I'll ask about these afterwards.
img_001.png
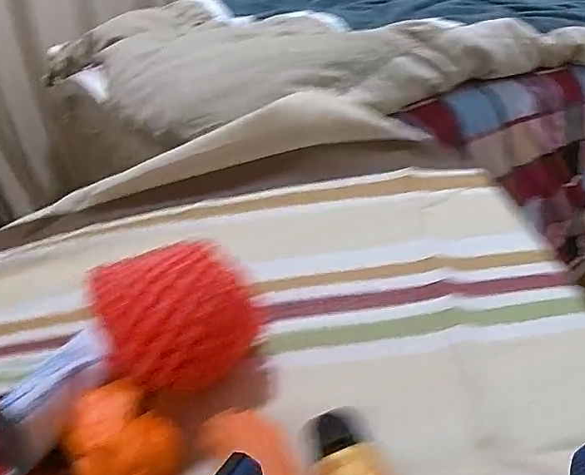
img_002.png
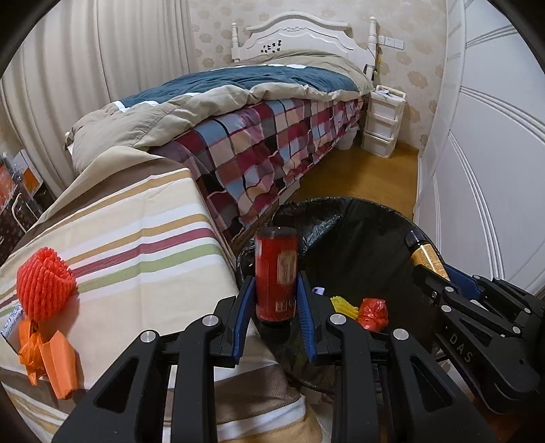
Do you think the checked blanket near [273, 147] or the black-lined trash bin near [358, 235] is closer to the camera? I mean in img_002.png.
Looks like the black-lined trash bin.

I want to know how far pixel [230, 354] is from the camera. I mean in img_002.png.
That's 64 mm.

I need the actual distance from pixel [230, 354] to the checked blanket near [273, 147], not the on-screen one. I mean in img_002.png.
They're about 644 mm apart.

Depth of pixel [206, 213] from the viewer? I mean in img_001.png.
Pixel [206, 213] sits about 341 mm away.

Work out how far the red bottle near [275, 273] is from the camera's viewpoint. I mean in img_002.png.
Looks like 108 mm.

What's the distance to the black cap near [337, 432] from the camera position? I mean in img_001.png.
161 mm, roughly.

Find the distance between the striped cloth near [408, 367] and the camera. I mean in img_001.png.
Roughly 201 mm from the viewpoint.

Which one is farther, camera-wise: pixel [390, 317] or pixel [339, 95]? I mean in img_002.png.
Pixel [339, 95], I'd say.

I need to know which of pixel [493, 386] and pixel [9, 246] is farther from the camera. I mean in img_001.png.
Pixel [9, 246] is the more distant one.

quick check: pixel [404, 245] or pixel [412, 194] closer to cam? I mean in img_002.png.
Pixel [404, 245] is nearer the lens.

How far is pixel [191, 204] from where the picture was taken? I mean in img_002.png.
201 mm from the camera.

